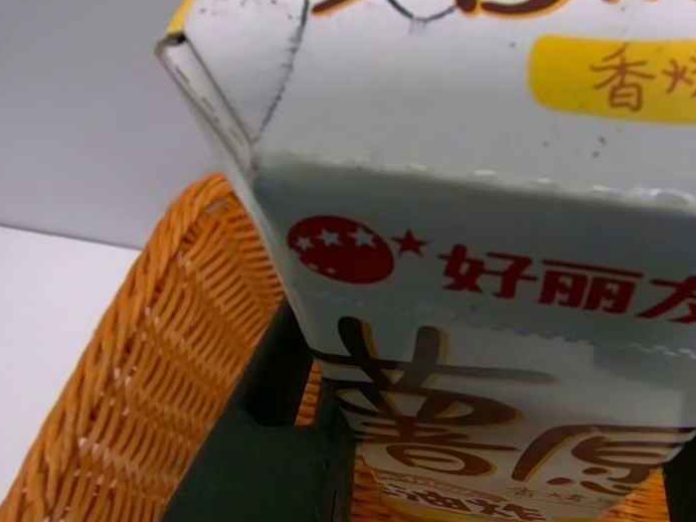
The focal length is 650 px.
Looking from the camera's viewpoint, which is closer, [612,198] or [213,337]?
[612,198]

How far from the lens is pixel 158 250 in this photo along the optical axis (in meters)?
0.271

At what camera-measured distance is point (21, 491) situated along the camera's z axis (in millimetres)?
217

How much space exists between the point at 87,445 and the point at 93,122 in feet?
0.479

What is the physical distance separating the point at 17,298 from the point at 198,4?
360mm

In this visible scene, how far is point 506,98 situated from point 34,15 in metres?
0.266

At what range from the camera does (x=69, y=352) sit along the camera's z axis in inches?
13.85

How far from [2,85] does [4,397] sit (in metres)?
0.149

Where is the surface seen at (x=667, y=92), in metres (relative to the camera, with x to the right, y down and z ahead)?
(0.025, -0.013, 0.046)

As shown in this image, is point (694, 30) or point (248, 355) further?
point (248, 355)

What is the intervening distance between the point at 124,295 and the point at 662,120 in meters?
0.240

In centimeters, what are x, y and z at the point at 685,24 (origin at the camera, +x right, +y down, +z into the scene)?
(2.8, -1.9, 4.9)

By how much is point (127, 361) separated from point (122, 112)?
112 millimetres

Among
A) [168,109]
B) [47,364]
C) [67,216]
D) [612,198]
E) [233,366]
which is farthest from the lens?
[67,216]

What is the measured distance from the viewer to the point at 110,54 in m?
0.270

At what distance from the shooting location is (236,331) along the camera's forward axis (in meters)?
0.309

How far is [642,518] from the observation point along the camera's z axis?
26.3 centimetres

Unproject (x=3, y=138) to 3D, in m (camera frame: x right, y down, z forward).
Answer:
(-0.163, -0.059, 0.334)

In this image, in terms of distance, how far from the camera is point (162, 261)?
268mm

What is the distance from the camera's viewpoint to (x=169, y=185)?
13.00 inches

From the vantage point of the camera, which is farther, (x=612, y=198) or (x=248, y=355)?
(x=248, y=355)

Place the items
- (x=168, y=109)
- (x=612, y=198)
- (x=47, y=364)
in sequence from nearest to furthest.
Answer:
(x=612, y=198) → (x=168, y=109) → (x=47, y=364)

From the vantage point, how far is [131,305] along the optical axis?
25.6 centimetres
